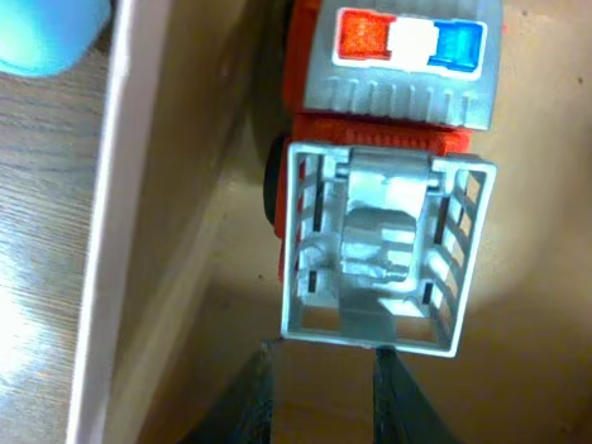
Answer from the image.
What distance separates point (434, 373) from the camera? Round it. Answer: 18 centimeters
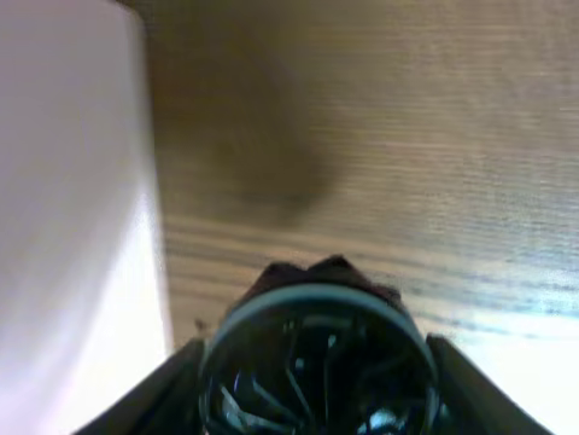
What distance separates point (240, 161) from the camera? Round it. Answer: 16 centimeters
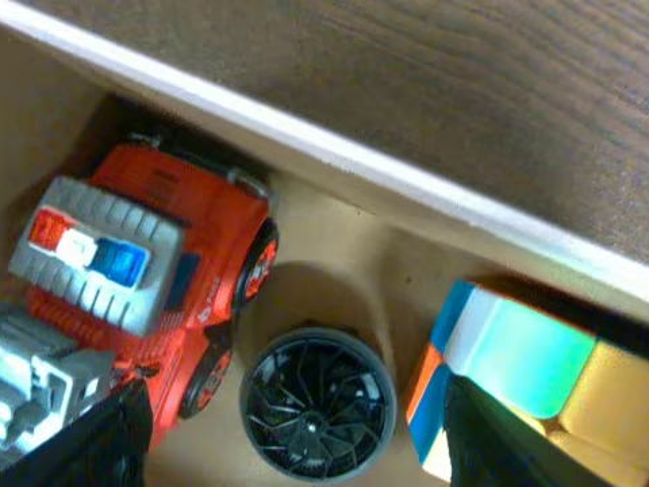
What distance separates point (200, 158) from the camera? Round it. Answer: 14 centimeters
